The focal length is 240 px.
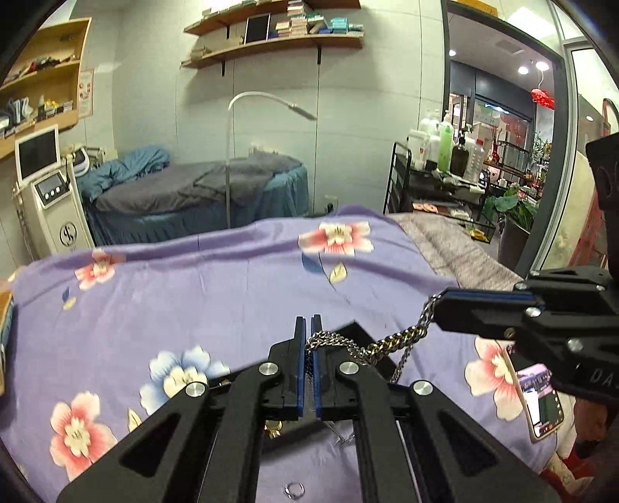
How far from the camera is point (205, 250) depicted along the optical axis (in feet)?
1.621

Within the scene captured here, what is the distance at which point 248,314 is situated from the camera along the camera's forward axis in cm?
36.2

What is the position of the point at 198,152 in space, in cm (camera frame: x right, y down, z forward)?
(-85.2, -84.3, 154.1)

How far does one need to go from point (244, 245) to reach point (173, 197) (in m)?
0.680

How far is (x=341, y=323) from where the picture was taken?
0.334 metres

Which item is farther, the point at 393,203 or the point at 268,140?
the point at 268,140

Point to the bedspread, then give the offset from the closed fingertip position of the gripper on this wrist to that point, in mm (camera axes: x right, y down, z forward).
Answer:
(232, 294), offset (-134, 22, 270)

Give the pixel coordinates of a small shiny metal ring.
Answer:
(294,490)

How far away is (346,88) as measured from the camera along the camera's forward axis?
107.6cm

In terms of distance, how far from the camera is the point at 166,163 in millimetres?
1533

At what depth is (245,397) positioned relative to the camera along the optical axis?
6.5 centimetres

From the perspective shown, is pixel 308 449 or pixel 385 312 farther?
pixel 385 312

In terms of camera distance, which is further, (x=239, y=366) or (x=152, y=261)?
(x=152, y=261)

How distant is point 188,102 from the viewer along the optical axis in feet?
4.399

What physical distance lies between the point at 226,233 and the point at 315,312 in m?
0.291

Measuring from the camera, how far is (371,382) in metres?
0.071

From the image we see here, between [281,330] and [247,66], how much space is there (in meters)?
1.619

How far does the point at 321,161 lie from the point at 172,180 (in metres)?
0.898

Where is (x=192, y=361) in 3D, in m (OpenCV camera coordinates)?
(-0.165, 0.141, 0.286)

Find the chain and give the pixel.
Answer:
[391,342]
